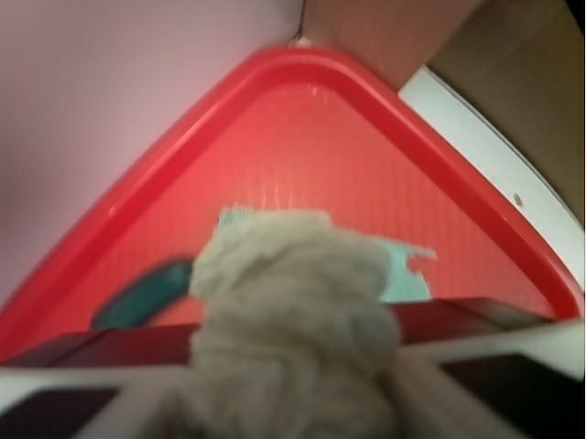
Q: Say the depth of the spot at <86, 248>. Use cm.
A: 17 cm
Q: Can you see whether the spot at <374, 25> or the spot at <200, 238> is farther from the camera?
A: the spot at <200, 238>
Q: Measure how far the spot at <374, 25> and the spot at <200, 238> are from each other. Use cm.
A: 15 cm
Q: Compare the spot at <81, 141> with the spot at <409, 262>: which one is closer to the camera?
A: the spot at <81, 141>
